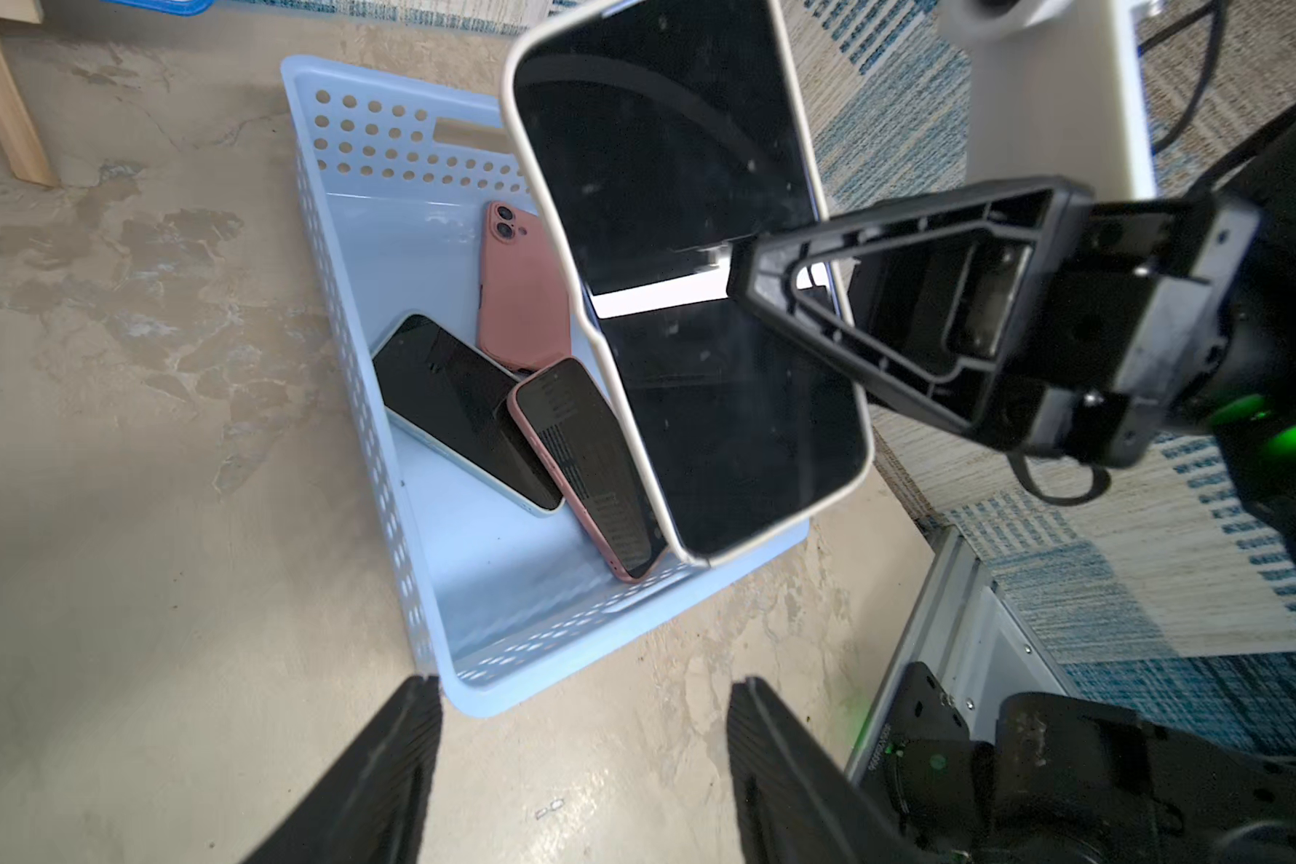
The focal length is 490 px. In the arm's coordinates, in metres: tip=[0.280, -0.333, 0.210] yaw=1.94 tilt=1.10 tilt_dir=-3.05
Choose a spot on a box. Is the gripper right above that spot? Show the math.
Box: at (367, 143)
Spot straight below the gripper: (409, 732)
Error right in the image ~ -0.092 m
Error up in the image ~ 0.296 m
Image right, in the arm's axes = (cos(yaw), sin(yaw)) = (cos(1.94), sin(1.94)) = (-0.361, 0.933)
Image up, in the arm's axes = (-sin(yaw), cos(yaw)) = (-0.933, -0.361)
Move = error right * image right + error up * image up = -0.092 * (-0.361, 0.933) + 0.296 * (-0.933, -0.361) = (-0.243, -0.193) m
Target = tip + move = (0.280, -0.333) + (-0.243, -0.193) = (0.037, -0.526) m
Distance to move = sqrt((-0.243)**2 + (-0.193)**2) = 0.310 m
Lined up (within 0.02 m)? 0.310 >= 0.02, so no
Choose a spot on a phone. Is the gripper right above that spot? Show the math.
Phone: at (669, 151)
Spot straight below the gripper: (409, 732)
Error right in the image ~ -0.001 m
Error up in the image ~ 0.108 m
Image right, in the arm's axes = (cos(yaw), sin(yaw)) = (cos(1.94), sin(1.94)) = (-0.361, 0.933)
Image up, in the arm's axes = (-sin(yaw), cos(yaw)) = (-0.933, -0.361)
Move = error right * image right + error up * image up = -0.001 * (-0.361, 0.933) + 0.108 * (-0.933, -0.361) = (-0.100, -0.040) m
Target = tip + move = (0.280, -0.333) + (-0.100, -0.040) = (0.180, -0.373) m
Distance to move = sqrt((-0.100)**2 + (-0.040)**2) = 0.108 m
Lined up (within 0.02 m)? 0.108 >= 0.02, so no
